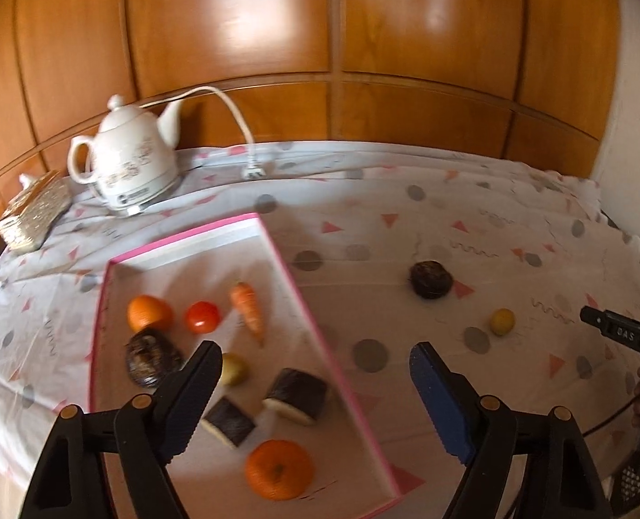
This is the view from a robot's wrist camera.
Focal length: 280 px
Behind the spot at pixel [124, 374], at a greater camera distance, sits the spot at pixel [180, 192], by 8.9 inches.
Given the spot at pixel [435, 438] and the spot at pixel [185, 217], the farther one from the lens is the spot at pixel [185, 217].
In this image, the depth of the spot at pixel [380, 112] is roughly 17.7 inches.
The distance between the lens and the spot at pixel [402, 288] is 10.3 inches.
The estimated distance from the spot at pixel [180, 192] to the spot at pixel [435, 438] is 18.2 inches.
